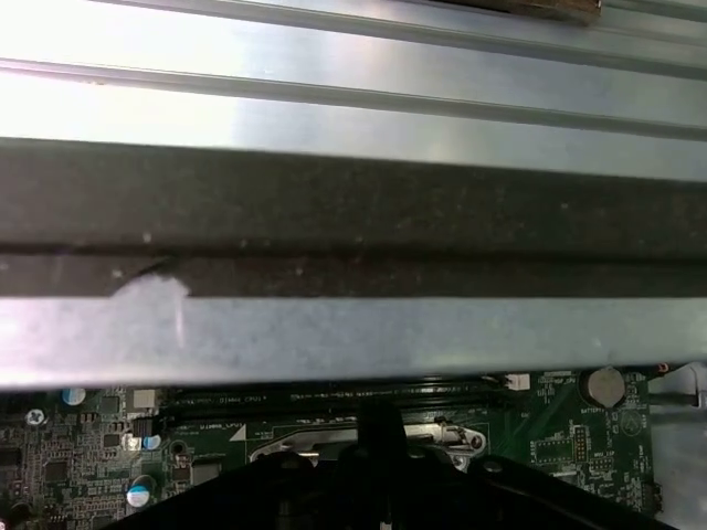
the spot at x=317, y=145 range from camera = 0.23 meters
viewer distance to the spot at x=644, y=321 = 0.04 meters
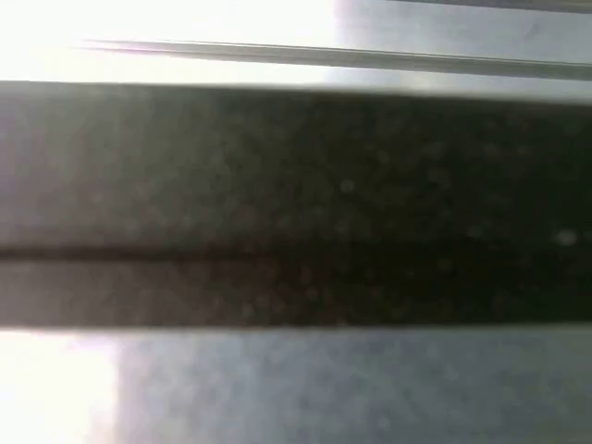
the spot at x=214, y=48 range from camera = 0.20 meters
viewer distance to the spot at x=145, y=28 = 0.20 meters
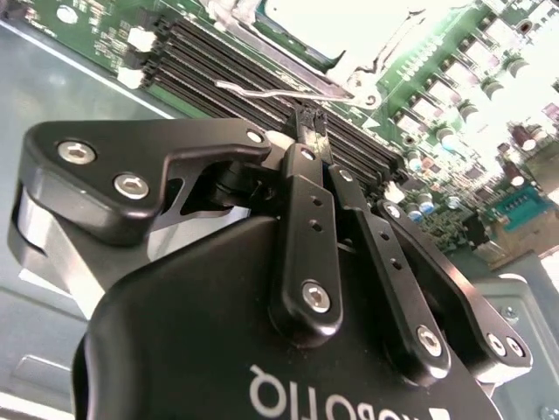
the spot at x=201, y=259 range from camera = 0.07 meters
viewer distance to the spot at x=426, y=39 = 0.15 meters
